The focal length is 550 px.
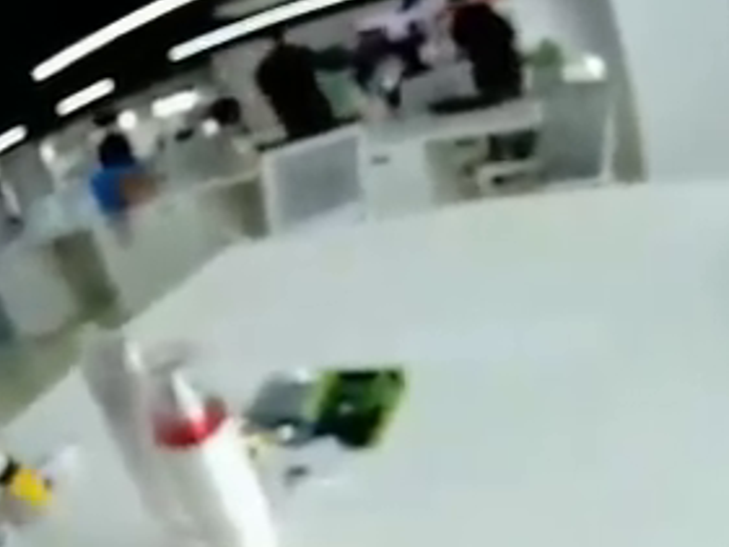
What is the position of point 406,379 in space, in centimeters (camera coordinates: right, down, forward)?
(4.2, 10.1, 52.7)

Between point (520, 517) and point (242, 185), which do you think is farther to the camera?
point (242, 185)

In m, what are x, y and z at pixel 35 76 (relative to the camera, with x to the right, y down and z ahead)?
(-3.116, -2.114, 4.553)

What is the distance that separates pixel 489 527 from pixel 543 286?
39.0 centimetres

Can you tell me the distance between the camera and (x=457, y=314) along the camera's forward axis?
643 mm

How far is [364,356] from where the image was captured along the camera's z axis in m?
0.597

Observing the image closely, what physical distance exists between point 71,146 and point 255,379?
4.884 meters

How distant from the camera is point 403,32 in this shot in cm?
450.4

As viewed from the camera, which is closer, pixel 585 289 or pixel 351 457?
pixel 351 457

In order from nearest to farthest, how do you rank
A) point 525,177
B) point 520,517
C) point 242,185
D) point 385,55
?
point 520,517 < point 525,177 < point 242,185 < point 385,55

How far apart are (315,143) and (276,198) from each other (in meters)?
0.236

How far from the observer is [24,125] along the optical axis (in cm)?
462.0

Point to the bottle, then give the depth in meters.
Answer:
[193, 454], 0.283 meters

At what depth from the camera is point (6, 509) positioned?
0.435m

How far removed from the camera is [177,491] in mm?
301

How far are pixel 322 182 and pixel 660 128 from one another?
1.752 meters

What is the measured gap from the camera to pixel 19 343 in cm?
354.8

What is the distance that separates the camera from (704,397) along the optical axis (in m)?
0.392
